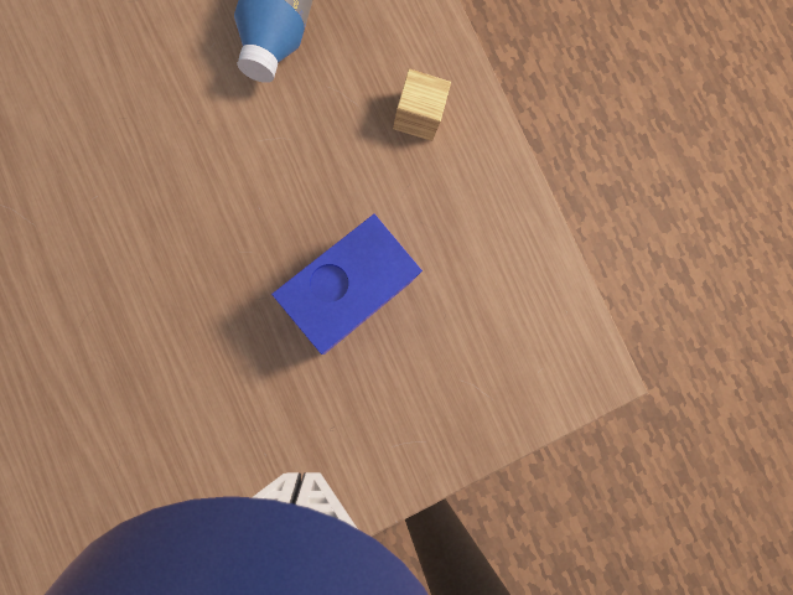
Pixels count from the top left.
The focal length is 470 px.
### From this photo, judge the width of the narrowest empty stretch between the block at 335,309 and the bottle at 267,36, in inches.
6

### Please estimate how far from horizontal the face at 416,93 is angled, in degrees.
0

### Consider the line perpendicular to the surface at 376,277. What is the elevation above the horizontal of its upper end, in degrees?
90

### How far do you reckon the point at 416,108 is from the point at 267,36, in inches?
5

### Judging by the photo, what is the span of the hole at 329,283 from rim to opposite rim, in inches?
1

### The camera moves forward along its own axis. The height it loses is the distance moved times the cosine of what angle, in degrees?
9

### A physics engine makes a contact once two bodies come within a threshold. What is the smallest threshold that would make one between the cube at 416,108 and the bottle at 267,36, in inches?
4

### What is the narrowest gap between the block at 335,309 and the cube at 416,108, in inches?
4

